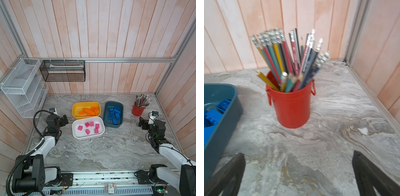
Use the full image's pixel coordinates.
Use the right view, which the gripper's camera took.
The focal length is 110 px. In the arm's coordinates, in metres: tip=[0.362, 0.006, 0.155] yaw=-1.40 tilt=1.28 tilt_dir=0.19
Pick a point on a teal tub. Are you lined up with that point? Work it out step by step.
Teal tub: at (233, 104)
Spot straight below the gripper: (301, 189)
Gap right in the picture ~ -0.147 m
Gap up in the picture ~ 0.137 m
Picture right, in the arm's axes = (cos(yaw), sin(yaw)) = (cos(-1.40), sin(-1.40)) = (0.170, -0.985)
Picture up, in the arm's axes = (-sin(yaw), cos(yaw)) = (0.985, 0.170)
Move = gap right * picture right + gap up * picture up = -0.147 * (0.170, -0.985) + 0.137 * (0.985, 0.170) = (0.110, 0.168) m
Target = tip + move = (0.362, 0.006) + (0.110, 0.168) = (0.472, 0.174) m
Length of the move = sqrt(0.110**2 + 0.168**2) = 0.201 m
Lined up (within 0.02 m)? 0.201 >= 0.02, so no
